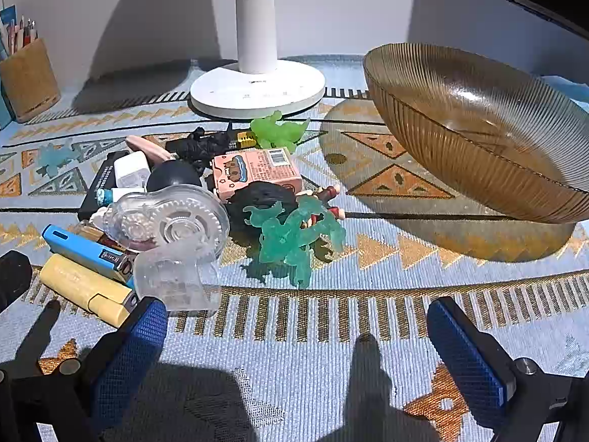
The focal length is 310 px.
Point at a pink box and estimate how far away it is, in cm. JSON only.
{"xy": [236, 170], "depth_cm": 20.6}
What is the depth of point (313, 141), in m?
0.269
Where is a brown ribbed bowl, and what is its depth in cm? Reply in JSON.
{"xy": [499, 135], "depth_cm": 29.2}
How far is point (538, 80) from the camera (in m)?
0.263
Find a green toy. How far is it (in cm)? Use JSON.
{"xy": [270, 133], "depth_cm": 25.4}
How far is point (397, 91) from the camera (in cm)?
28.6
